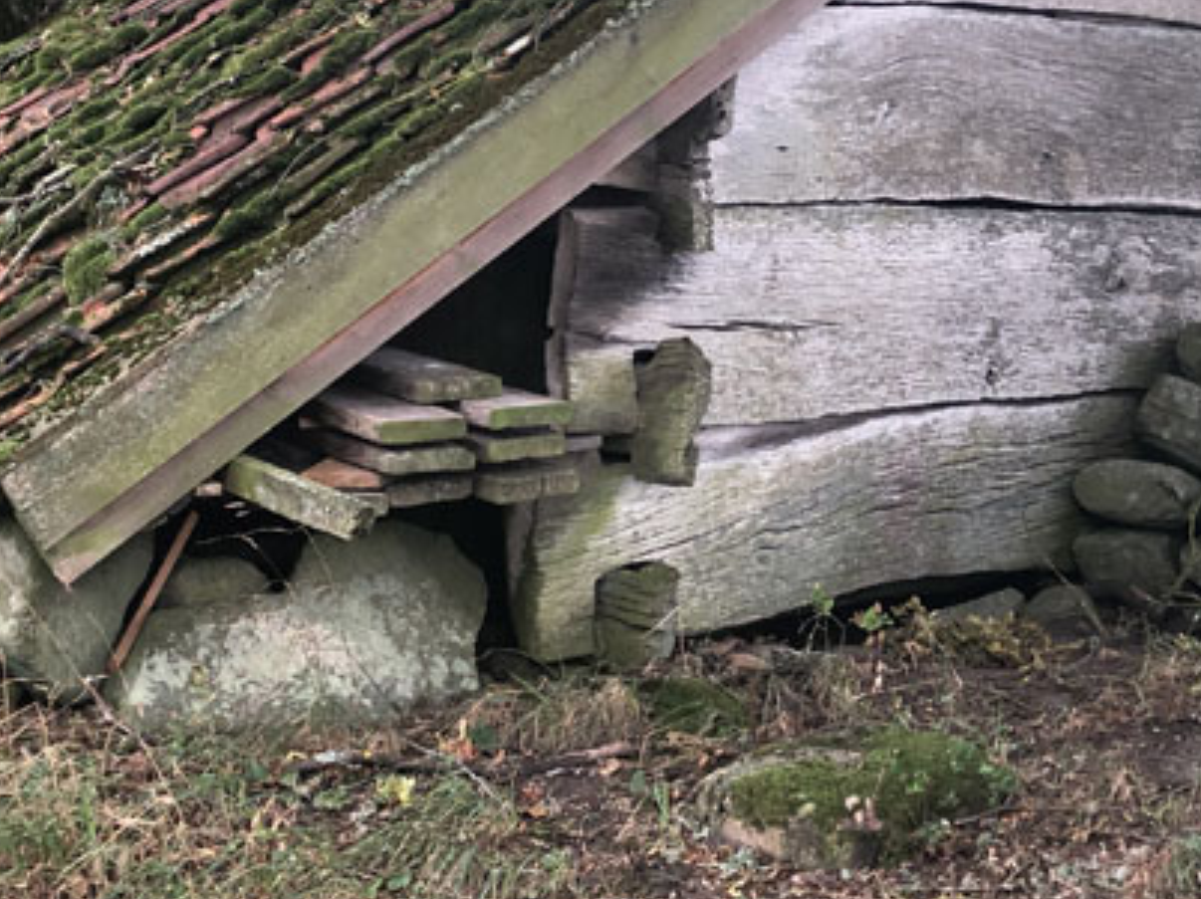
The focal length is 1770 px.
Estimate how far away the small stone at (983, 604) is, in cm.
539.5
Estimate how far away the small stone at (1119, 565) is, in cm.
543.4
